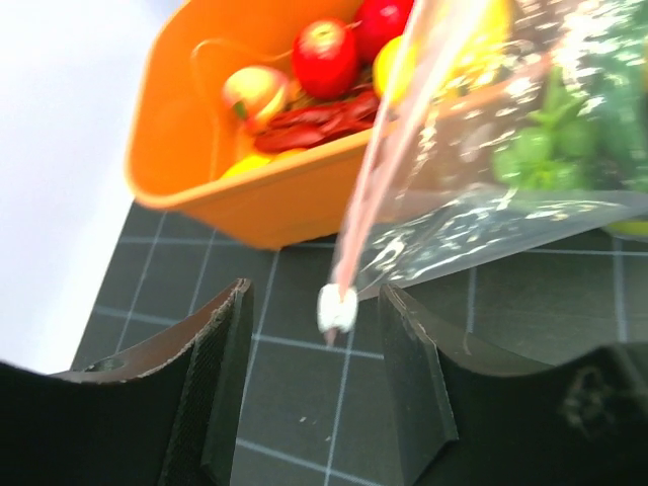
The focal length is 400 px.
**Question:** How much farther forward along the approach axis is the orange tub at x=289, y=201 than the fingertips, in inches?
**Answer:** Approximately 6 in

**Question:** gripper pushed 30 in where it points... still short of the red apple at x=325, y=53? Write 1 for yes and 0 for no.
**Answer:** 0

**Question:** You're trying to reach the orange tub at x=289, y=201. Move left or right?
**Answer:** Left

